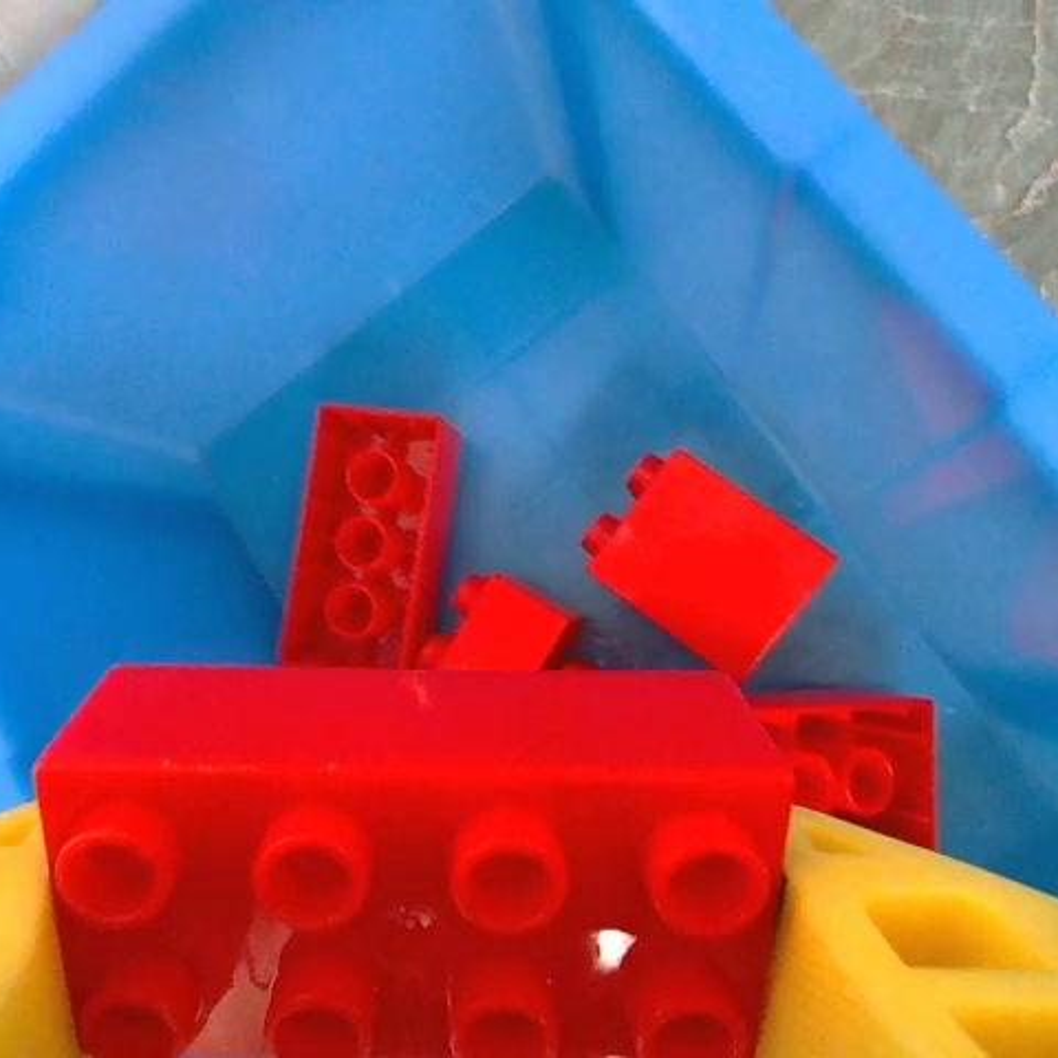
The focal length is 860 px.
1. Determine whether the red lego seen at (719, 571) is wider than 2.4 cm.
yep
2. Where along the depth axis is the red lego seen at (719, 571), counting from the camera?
That's 17.2 cm.
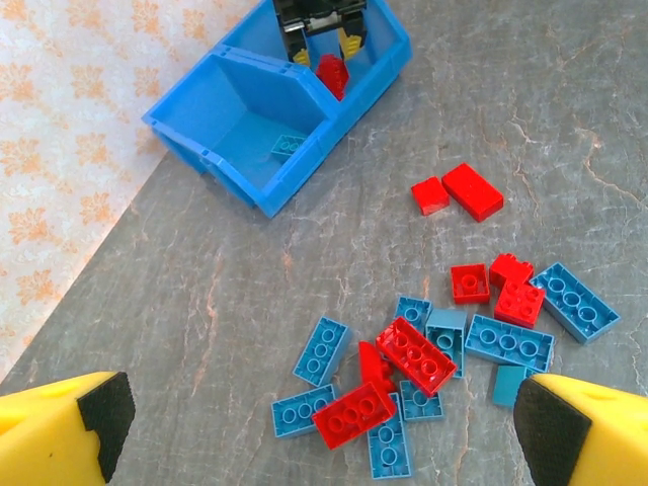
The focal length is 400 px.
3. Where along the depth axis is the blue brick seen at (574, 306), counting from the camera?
That's 32.7 cm.
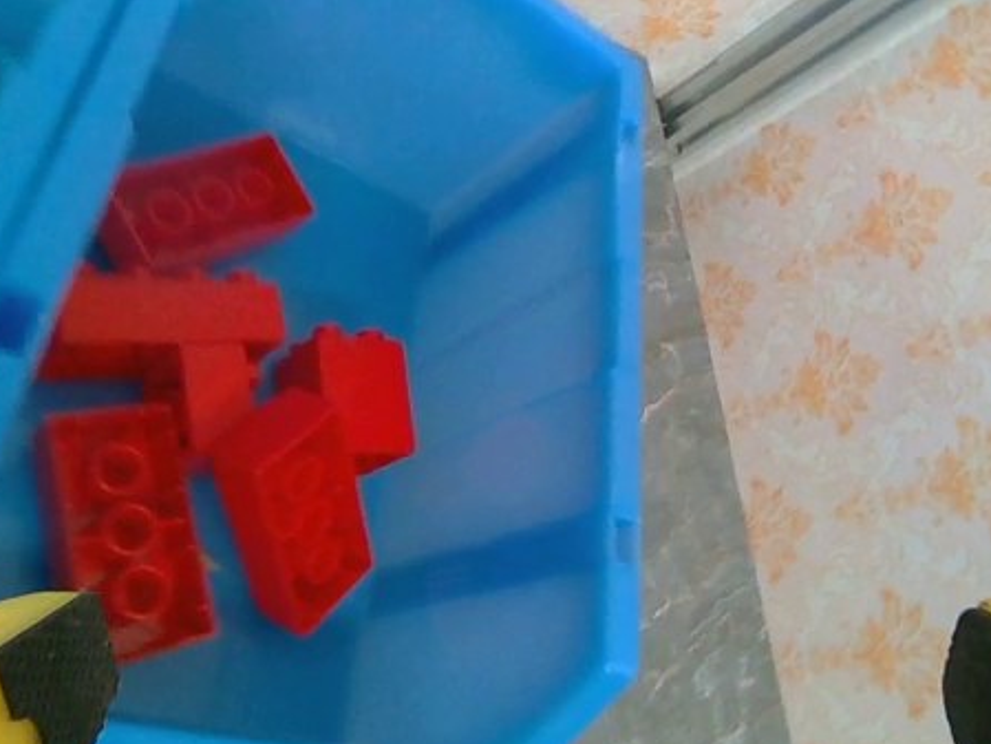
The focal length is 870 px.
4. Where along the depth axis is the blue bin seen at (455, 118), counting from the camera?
That's 31.3 cm.
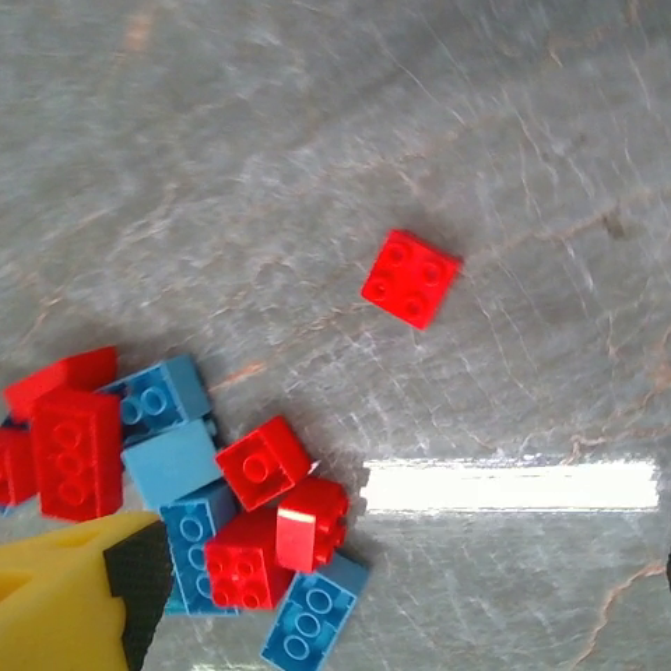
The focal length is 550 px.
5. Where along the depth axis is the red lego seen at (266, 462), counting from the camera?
That's 25.4 cm.
